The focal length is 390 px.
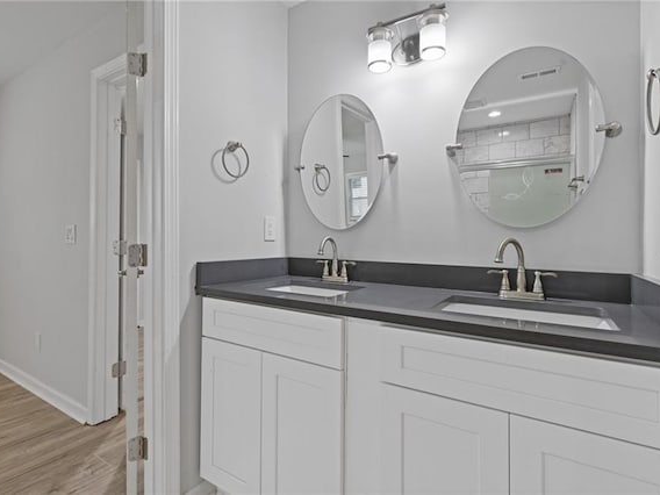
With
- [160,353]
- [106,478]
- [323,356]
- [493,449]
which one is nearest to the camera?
[493,449]

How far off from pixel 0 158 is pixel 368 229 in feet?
11.2

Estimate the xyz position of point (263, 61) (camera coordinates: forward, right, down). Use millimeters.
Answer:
(2000, -340, -952)

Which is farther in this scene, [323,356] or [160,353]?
[160,353]

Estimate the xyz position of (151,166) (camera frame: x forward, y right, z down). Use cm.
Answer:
(154, -70, -32)

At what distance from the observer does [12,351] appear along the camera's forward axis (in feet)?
10.3

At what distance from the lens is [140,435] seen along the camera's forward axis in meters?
1.59

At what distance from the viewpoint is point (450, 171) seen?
65.8 inches

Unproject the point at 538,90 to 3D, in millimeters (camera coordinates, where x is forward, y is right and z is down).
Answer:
(1481, 802, -605)

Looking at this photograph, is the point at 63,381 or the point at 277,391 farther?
the point at 63,381

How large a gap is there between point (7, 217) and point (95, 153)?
162 cm

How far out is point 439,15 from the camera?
5.28 feet

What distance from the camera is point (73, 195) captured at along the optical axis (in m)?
2.52

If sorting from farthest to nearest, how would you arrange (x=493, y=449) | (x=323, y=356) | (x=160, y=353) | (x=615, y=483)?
(x=160, y=353) → (x=323, y=356) → (x=493, y=449) → (x=615, y=483)

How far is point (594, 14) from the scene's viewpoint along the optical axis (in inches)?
54.2

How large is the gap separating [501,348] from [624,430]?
0.92 ft

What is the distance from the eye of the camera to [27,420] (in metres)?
2.40

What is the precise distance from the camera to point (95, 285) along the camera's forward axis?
2321mm

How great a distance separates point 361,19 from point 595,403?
6.12 ft

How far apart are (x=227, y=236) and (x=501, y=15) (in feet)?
4.82

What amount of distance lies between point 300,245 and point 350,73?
92 centimetres

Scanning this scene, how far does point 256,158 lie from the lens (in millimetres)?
1947

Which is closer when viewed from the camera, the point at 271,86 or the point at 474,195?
the point at 474,195
